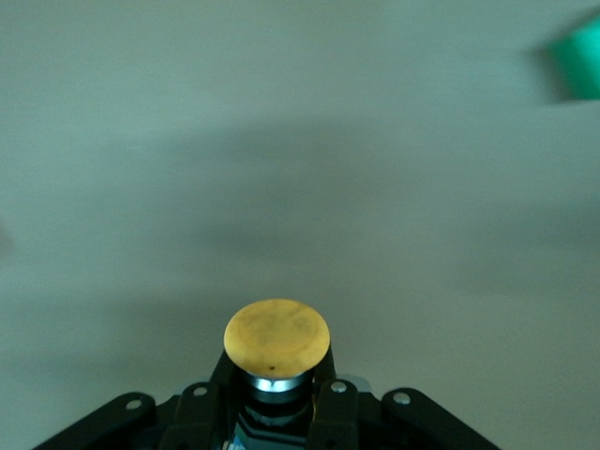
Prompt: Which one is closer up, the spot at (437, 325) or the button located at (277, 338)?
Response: The button located at (277, 338).

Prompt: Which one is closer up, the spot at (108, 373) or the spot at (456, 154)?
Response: The spot at (456, 154).

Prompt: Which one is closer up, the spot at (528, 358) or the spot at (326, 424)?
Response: The spot at (326, 424).

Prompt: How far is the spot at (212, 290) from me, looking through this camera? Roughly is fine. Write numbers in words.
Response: Forty centimetres.

